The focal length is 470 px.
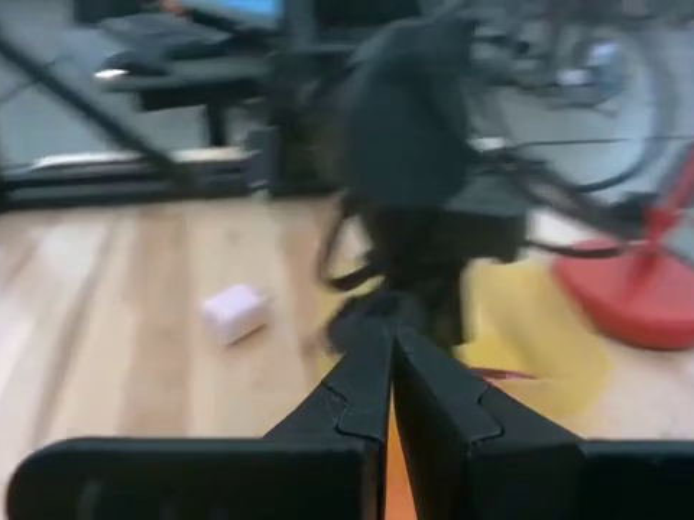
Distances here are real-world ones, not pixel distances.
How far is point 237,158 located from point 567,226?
467 millimetres

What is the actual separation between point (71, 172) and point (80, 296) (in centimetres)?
27.1

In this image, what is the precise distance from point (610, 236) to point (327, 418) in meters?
0.596

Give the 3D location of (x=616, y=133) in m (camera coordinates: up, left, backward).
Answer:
(0.931, -1.983, -3.422)

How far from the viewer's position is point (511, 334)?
1.341 ft

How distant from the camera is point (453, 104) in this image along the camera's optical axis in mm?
196

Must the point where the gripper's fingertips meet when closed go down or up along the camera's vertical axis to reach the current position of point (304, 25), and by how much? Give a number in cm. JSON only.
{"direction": "up", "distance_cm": 14.2}

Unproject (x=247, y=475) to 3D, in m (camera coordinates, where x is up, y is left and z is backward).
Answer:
(-0.016, 0.008, -0.035)

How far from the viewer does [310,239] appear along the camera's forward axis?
540mm

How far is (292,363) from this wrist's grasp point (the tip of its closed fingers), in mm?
279

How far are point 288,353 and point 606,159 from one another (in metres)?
3.331

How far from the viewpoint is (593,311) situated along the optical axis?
1.370ft

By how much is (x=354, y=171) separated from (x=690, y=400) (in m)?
0.341

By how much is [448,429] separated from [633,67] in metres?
4.758

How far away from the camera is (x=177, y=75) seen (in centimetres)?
91.7

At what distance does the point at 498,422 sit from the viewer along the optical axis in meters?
0.062

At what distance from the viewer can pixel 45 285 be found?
449 millimetres

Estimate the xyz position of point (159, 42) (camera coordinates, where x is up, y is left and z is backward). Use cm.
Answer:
(47.6, 41.0, -101.8)

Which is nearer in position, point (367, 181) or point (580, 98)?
point (367, 181)

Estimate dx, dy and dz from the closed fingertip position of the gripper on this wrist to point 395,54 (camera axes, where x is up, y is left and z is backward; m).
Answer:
(0.101, -0.009, -0.076)

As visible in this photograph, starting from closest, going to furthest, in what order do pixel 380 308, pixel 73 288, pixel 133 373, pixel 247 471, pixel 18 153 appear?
pixel 247 471, pixel 380 308, pixel 133 373, pixel 73 288, pixel 18 153

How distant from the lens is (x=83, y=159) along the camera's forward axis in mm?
659

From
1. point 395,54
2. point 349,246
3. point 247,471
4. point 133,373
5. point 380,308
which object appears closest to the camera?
point 247,471

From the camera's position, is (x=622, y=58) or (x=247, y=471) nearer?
(x=247, y=471)

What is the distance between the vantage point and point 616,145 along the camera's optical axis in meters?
3.325

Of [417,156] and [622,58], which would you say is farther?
[622,58]

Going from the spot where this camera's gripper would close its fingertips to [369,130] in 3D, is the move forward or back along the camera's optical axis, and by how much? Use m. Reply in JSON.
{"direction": "forward", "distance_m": 0.082}
